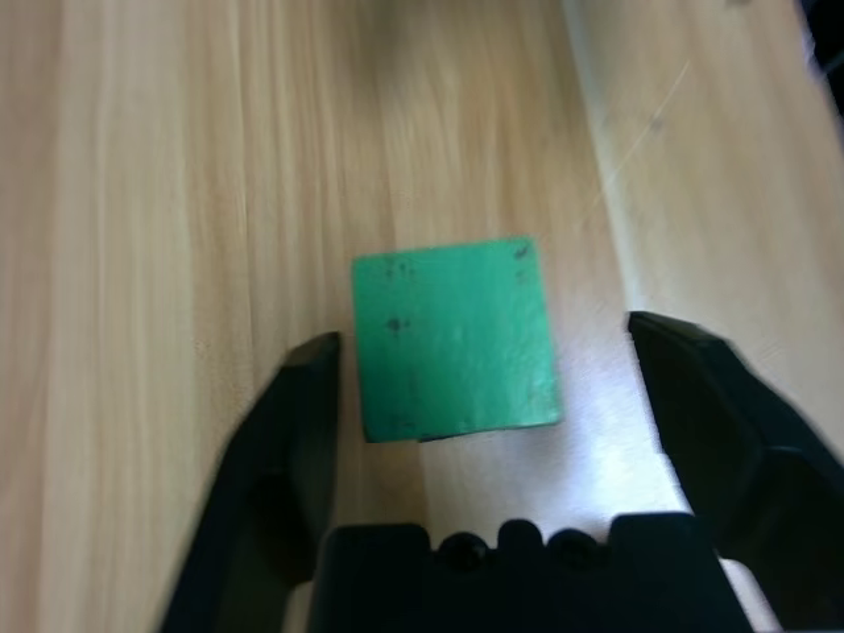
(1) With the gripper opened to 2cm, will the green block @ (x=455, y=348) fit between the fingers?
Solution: No.
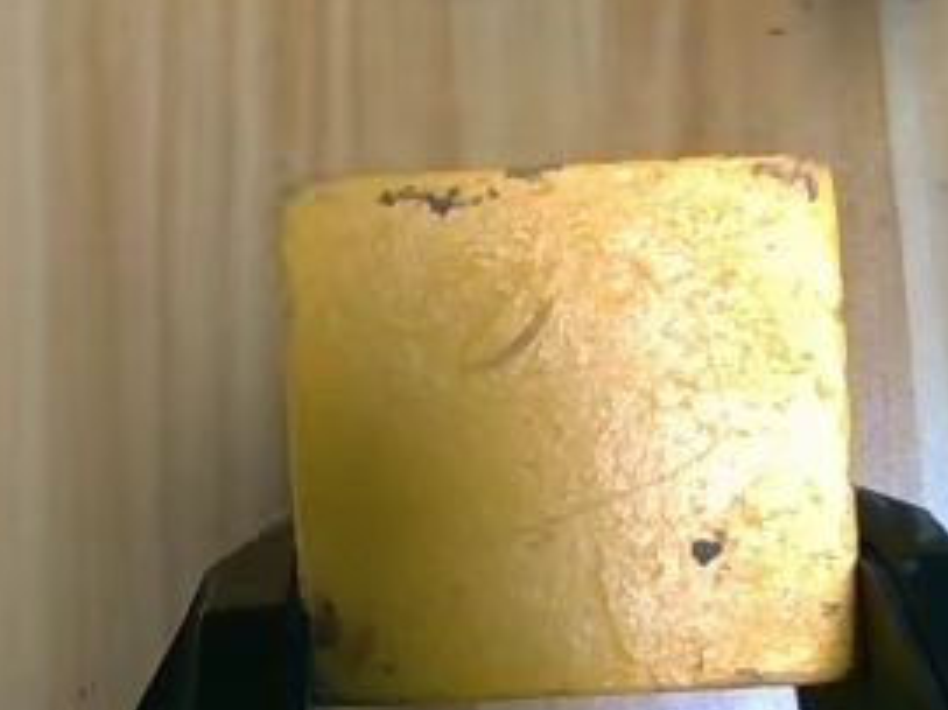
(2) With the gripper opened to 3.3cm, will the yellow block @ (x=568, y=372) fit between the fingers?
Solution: No.
